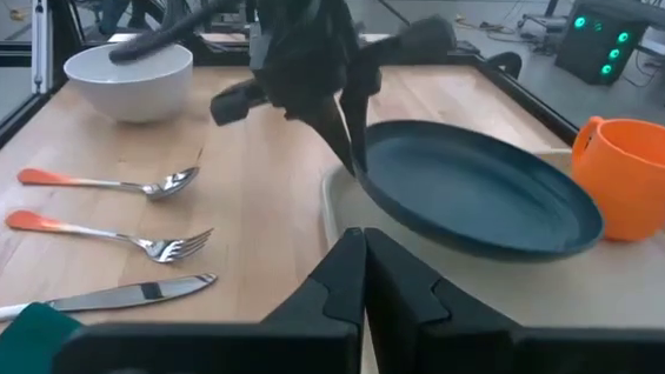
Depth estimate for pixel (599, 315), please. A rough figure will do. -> 12 in.
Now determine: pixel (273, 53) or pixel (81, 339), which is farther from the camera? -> Pixel (273, 53).
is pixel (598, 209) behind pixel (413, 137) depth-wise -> No.
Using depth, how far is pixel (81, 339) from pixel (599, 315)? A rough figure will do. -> 14 in.
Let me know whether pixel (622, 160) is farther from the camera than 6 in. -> Yes.
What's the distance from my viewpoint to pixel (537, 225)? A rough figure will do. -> 12 in.
